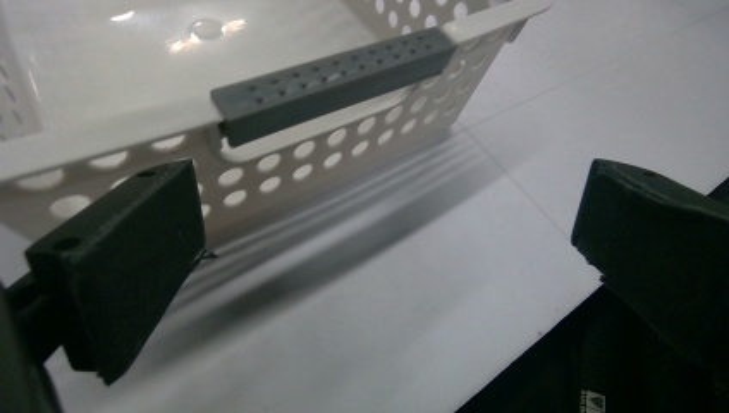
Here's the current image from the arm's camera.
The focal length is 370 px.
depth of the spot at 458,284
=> 6.6 inches
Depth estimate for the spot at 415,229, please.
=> 7.1 inches
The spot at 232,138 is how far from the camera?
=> 3.8 inches
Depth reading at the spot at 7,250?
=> 5.7 inches
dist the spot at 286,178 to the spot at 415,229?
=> 2.6 inches
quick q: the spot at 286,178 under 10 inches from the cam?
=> yes
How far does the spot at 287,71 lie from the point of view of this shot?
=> 3.9 inches
